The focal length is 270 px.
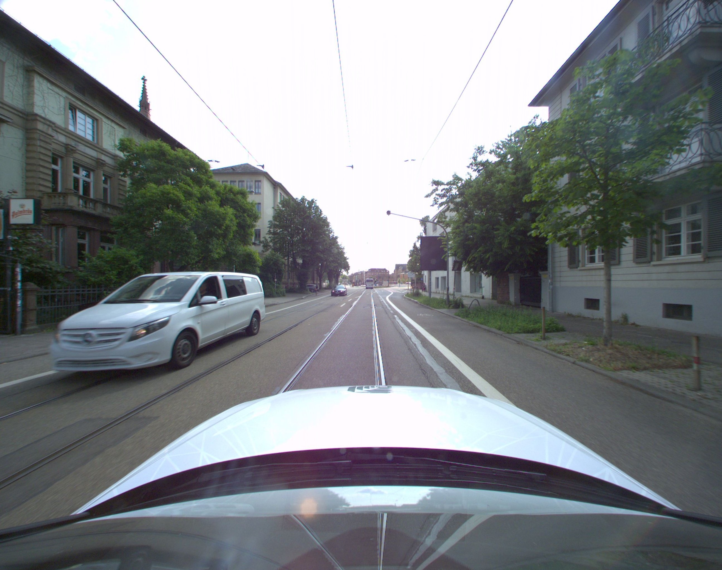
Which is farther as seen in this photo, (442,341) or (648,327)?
(648,327)

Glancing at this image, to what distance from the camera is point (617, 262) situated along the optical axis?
392 inches

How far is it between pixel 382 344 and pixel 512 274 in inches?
538

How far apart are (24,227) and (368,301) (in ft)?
62.8

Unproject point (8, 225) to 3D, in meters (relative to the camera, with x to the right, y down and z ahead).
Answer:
(-11.03, -1.76, 8.32)

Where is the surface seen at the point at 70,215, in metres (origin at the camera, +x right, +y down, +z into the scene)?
(-14.73, -3.37, 13.47)

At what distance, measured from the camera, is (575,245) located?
6.35m

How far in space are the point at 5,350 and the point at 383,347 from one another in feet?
31.6

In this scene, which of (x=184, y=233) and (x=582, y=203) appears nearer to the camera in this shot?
(x=582, y=203)

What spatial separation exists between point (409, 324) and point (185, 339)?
290 inches

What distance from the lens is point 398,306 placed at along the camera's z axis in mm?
19365

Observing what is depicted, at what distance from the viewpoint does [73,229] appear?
13.6m

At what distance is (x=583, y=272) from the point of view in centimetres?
1163

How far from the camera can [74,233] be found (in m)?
13.6

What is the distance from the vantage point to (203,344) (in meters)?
5.55

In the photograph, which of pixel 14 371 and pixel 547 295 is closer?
pixel 14 371

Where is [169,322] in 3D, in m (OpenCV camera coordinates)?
(-3.75, 0.73, 5.14)

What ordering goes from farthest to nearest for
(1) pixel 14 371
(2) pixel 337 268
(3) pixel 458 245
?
(2) pixel 337 268, (3) pixel 458 245, (1) pixel 14 371

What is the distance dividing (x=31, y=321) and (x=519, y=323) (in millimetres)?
15662

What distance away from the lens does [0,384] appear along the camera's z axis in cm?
436

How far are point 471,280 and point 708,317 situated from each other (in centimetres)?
2243

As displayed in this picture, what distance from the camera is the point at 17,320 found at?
8.42 m

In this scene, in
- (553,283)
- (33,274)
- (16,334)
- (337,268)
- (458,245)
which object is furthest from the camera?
(337,268)
